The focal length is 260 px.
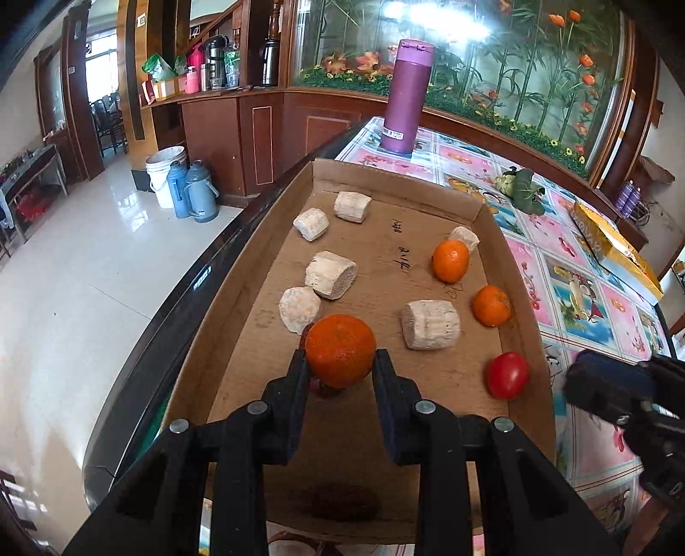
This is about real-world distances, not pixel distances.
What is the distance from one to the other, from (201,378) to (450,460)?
122 millimetres

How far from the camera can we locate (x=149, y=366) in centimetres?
13.8

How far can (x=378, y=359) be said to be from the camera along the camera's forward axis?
0.112 m

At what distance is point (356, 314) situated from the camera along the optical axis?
0.591 feet

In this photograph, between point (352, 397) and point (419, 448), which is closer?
point (419, 448)

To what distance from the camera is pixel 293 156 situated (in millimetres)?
1345

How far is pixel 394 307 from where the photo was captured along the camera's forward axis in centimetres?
18.8

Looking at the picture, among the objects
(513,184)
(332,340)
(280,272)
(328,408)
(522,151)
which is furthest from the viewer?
(522,151)

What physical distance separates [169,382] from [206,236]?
4.623 ft

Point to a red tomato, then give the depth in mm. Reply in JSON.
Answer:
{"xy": [506, 374], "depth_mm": 136}

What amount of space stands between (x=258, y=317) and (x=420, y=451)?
0.136 metres

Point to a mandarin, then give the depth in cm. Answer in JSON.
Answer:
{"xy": [341, 350], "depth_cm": 10.9}

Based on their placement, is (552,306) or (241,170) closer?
(552,306)

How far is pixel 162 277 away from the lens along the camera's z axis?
3.688ft

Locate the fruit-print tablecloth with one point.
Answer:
[587,294]

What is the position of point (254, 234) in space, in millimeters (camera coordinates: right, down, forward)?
(-59, -37, 172)

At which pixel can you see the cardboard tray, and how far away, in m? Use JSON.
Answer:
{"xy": [398, 180], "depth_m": 0.265}

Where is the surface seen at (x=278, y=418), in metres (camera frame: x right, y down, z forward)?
(-0.021, 0.043, 0.077)

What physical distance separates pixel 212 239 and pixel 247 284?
1334 millimetres

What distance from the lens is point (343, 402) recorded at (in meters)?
0.141

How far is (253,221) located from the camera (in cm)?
24.7
